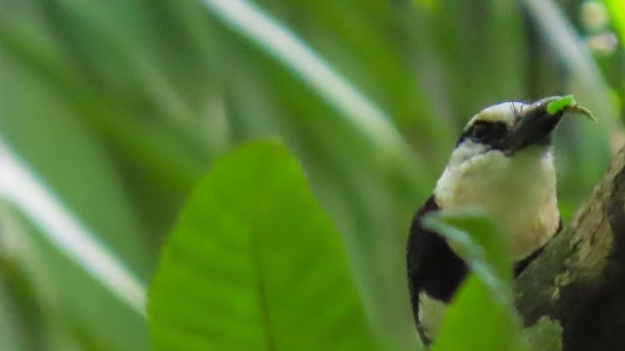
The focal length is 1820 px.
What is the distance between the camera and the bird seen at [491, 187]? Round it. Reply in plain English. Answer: Estimated at 32in.
